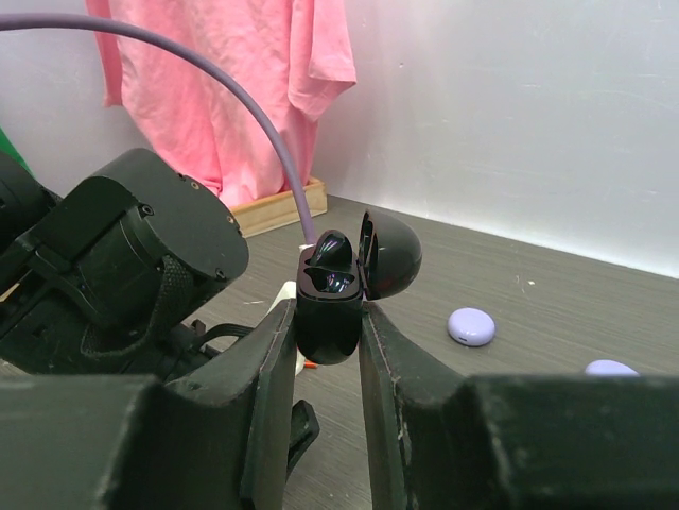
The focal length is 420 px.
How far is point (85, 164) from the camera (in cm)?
77.3
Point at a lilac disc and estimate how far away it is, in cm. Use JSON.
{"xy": [470, 324], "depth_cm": 44.0}
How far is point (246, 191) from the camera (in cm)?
69.6
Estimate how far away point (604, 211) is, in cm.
57.8
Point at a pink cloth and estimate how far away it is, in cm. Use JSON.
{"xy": [286, 50], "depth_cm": 57.8}
